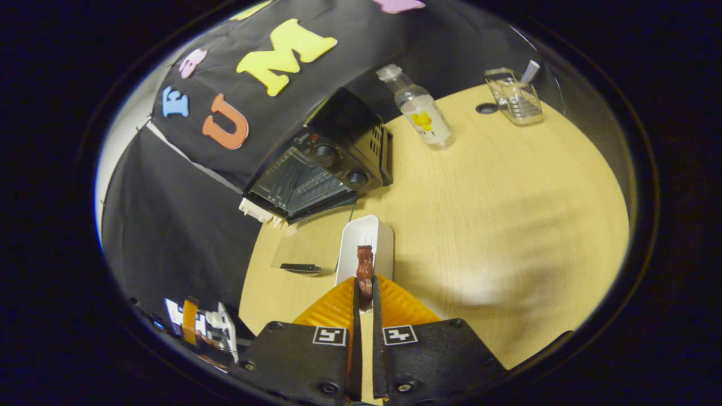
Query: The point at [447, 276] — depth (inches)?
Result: 7.5 inches.
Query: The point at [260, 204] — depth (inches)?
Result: 17.9 inches.
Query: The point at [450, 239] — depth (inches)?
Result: 8.5 inches.
